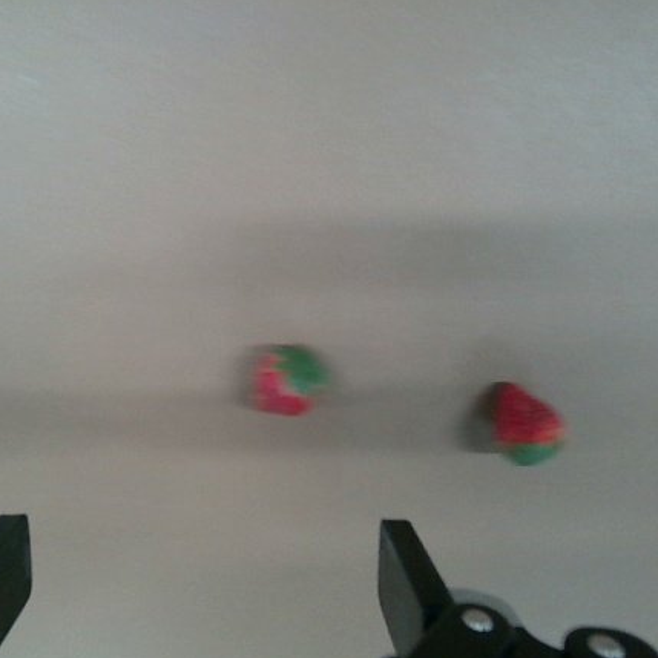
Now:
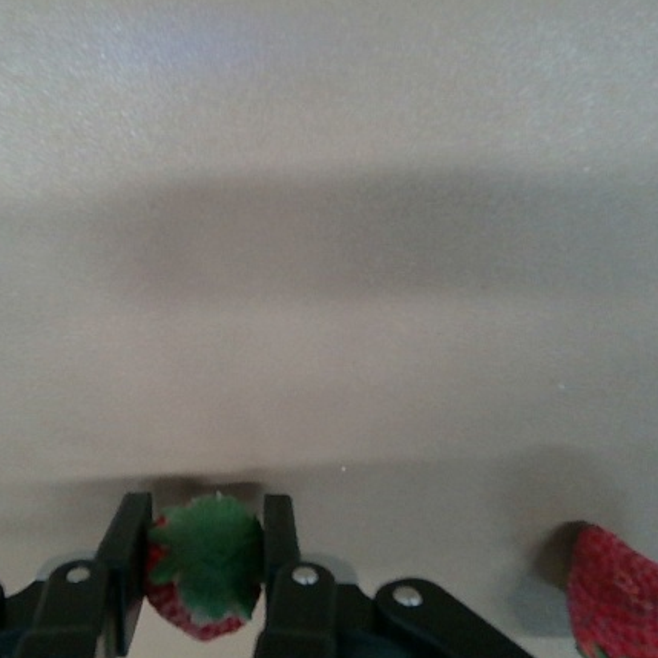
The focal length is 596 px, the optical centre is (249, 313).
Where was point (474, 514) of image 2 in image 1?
[445, 373]
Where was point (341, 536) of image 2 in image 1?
[370, 383]
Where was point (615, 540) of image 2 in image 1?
[521, 389]
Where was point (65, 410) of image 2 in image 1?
[222, 300]
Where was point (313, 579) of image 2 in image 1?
on the gripper
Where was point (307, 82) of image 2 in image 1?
[371, 127]
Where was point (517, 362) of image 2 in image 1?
[472, 285]
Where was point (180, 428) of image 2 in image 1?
[285, 314]
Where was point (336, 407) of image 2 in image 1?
[373, 305]
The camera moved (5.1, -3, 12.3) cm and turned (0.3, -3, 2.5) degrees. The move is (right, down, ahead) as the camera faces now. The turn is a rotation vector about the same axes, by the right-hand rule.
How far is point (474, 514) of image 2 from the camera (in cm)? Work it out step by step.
In image 1: (445, 373)
Lens distortion: small
With the camera's turn undone = (445, 373) rotated by (-0.3, 3, -2.5) degrees = (483, 368)
Disparity in y = 368 - 514 = -146 px
Pixels from centre = 368 - 313 = 55 px
Depth = (focal length * move down - pixels from centre * move ahead) / disparity = (596 * (-3) - 55 * 12.3) / (-146) = (-1788 - 676.5) / (-146) = -2464.5 / (-146) = 16.9 cm
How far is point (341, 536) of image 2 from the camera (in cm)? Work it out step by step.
In image 1: (370, 383)
Lens distortion: small
With the camera's turn undone = (370, 383) rotated by (-0.3, 3, -2.5) degrees = (406, 381)
Disparity in y = 381 - 536 = -155 px
Pixels from centre = 381 - 313 = 68 px
Depth = (focal length * move down - pixels from centre * move ahead) / disparity = (596 * (-3) - 68 * 12.3) / (-155) = (-1788 - 836.4) / (-155) = -2624.4 / (-155) = 16.9 cm
